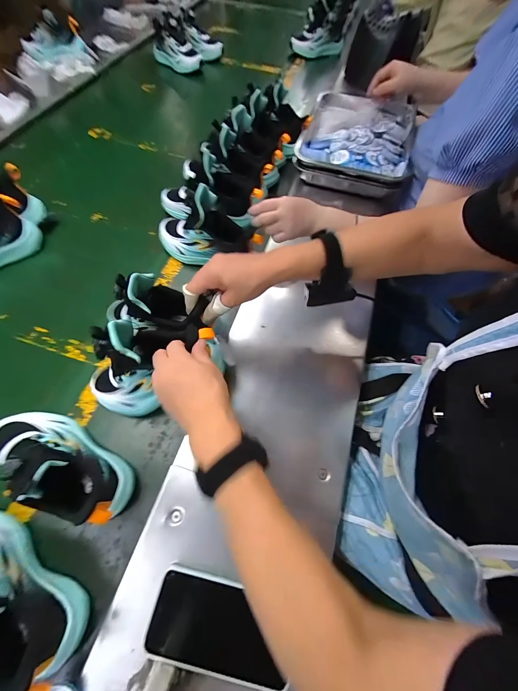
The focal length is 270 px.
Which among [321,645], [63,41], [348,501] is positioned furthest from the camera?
[63,41]

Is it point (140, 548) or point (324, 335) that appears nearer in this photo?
point (140, 548)

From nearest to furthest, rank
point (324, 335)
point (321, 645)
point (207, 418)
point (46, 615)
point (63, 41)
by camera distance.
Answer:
point (321, 645) → point (207, 418) → point (46, 615) → point (324, 335) → point (63, 41)

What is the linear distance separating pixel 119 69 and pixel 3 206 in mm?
779

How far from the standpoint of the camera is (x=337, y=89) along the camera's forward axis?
3.011 feet

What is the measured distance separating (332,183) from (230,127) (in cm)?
24.5

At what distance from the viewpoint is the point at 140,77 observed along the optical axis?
2.950 feet

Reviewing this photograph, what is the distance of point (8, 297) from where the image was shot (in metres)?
0.53

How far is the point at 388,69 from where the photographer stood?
589 millimetres

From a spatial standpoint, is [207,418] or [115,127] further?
[115,127]

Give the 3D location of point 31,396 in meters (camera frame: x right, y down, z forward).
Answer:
(-0.425, 0.096, 0.504)

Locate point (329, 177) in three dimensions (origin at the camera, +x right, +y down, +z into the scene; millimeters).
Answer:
(157, -370, 585)

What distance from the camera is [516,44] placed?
0.31 metres

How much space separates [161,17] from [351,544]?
1.45 m

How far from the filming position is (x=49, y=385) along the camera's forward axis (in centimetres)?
52.0

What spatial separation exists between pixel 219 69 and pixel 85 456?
4.201 ft

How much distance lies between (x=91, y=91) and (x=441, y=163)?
4.084 feet

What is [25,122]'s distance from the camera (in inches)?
28.50

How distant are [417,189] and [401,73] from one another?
297 millimetres

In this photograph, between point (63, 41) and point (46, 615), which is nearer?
point (46, 615)

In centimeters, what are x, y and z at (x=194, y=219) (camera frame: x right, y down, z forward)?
(-12.5, -24.5, 51.9)

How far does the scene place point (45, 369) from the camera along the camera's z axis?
52.3cm

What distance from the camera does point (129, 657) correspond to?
0.969 feet
